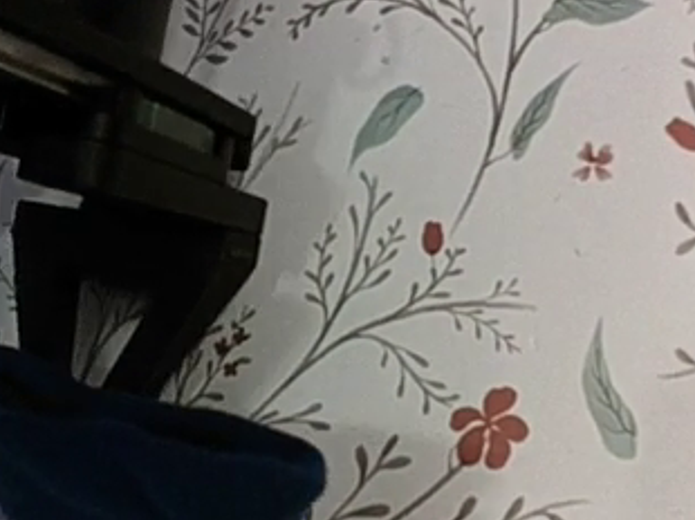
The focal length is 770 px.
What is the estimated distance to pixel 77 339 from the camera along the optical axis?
7.38 inches

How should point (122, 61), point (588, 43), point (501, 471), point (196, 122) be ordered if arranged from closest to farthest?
1. point (122, 61)
2. point (196, 122)
3. point (501, 471)
4. point (588, 43)

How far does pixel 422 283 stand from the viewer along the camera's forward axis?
0.18 meters

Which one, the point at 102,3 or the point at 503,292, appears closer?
the point at 102,3

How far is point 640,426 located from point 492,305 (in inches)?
1.78

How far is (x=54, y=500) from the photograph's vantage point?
166 millimetres

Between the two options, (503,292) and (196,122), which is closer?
(196,122)

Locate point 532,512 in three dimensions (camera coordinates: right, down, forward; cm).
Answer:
(4.2, 5.6, 16.3)

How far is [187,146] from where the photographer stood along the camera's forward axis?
0.474 feet

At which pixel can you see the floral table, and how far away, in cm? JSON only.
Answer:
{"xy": [595, 220], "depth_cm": 17.9}

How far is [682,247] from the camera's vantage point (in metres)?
0.17

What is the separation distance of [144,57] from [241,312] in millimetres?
83

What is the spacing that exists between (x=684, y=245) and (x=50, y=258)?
0.16 m

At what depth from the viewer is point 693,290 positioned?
6.68 inches

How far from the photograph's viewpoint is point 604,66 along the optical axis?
19.1cm

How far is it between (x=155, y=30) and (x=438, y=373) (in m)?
0.10

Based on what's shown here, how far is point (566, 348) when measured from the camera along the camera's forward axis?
17.2cm

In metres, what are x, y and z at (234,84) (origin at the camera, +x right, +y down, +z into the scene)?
(-0.032, -0.050, 0.213)
